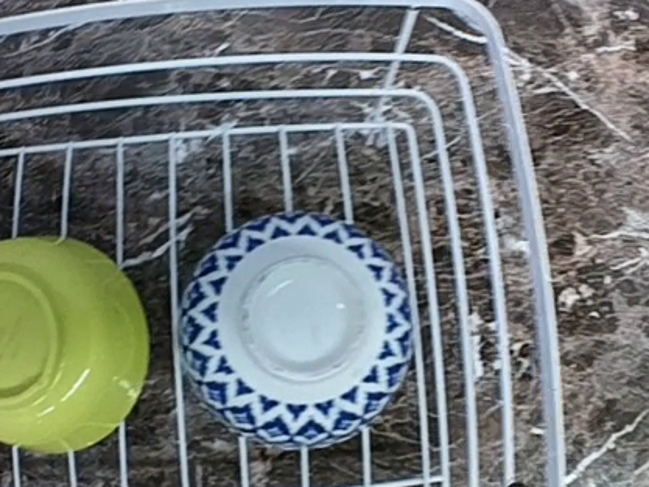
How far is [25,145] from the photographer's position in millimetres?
289

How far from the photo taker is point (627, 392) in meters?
0.30

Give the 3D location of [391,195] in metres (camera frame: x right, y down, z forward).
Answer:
(0.039, -0.028, 0.308)

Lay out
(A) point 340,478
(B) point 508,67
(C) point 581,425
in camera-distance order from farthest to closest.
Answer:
(C) point 581,425, (A) point 340,478, (B) point 508,67

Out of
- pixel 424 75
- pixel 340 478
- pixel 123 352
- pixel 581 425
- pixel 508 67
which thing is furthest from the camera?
pixel 424 75

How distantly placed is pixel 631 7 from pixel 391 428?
0.39 metres

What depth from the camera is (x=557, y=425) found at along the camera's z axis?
0.575ft

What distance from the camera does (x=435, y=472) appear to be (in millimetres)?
277

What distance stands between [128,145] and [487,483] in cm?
28.8

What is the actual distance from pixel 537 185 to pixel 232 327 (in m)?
0.22

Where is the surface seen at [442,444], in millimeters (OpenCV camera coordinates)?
(66, 109, 275)

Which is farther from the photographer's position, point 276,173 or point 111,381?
point 276,173

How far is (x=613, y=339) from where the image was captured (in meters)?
0.31

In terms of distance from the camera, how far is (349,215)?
30.1 cm

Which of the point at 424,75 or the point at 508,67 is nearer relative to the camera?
the point at 508,67

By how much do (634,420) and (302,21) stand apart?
0.34 metres

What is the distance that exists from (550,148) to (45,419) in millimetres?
328

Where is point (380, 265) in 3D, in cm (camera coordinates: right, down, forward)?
(2.4, 0.9, 22.9)

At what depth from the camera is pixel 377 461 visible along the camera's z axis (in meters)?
0.27

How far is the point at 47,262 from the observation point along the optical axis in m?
0.21

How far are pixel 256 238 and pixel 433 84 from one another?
6.85 inches

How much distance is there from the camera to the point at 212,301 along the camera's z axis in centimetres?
21.6

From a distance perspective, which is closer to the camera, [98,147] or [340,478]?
[340,478]
